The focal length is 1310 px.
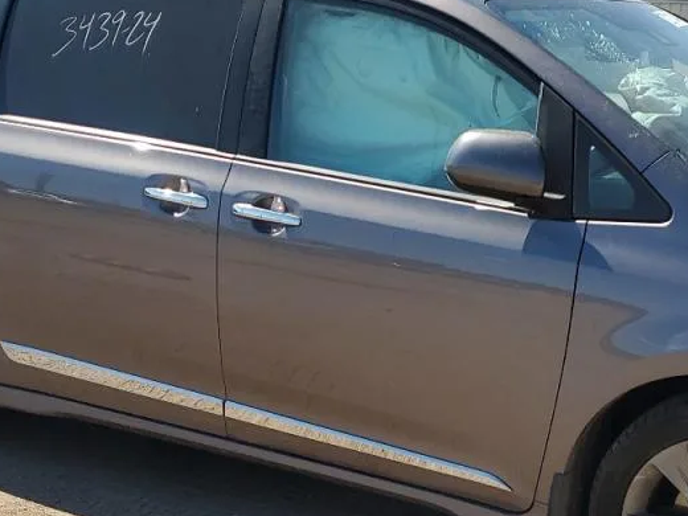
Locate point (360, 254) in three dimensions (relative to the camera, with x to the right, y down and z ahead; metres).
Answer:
(0.05, -0.01, 3.87)

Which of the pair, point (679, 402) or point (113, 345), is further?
point (113, 345)

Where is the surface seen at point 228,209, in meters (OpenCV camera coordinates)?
(-0.36, -0.15, 4.14)

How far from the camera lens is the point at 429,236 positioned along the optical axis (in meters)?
3.77

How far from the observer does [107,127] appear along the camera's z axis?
455 centimetres

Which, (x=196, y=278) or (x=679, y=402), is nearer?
(x=679, y=402)

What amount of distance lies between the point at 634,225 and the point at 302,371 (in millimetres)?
1145

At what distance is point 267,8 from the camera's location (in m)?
4.29

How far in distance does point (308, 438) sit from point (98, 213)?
3.44 feet

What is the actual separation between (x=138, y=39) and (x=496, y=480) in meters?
1.97

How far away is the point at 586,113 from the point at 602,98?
0.09 metres

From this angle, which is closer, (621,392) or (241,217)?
(621,392)

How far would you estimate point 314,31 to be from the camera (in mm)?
4211

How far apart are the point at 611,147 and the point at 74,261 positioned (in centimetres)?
190

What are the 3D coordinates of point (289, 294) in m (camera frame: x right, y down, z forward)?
(-0.17, 0.11, 4.03)

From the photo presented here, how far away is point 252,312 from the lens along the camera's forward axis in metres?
4.11

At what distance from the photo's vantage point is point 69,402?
4734mm

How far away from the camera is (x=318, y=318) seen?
398 centimetres

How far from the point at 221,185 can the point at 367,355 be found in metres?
0.74

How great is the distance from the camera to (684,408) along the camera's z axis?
3.39 m

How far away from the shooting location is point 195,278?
422 cm
